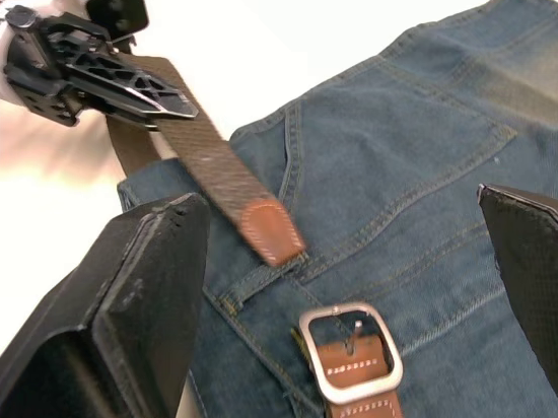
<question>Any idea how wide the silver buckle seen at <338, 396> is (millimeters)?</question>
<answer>36 millimeters</answer>
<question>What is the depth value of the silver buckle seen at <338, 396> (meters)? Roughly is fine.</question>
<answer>0.16 meters</answer>
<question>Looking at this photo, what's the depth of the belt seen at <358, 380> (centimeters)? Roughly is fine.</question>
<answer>16 centimeters</answer>
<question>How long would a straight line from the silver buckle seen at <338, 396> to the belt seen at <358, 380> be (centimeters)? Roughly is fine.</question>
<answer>1 centimeter</answer>
